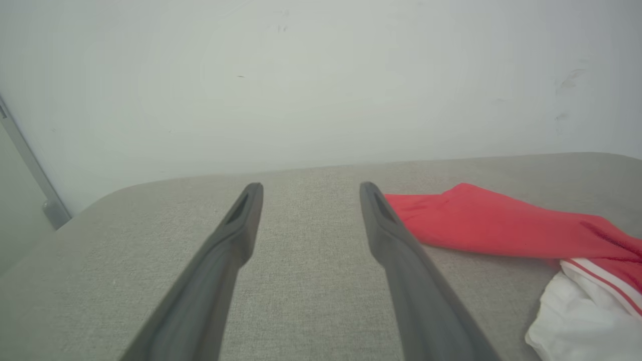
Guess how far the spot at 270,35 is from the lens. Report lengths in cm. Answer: Roughly 54.2 cm
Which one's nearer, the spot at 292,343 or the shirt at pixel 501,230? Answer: The spot at 292,343
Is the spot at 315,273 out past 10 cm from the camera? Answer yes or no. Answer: Yes
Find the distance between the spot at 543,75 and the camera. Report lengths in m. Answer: Roughly 0.604 m
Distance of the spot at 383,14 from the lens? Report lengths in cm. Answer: Roughly 53.3 cm
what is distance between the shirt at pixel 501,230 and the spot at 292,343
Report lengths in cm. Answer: Roughly 22.9 cm
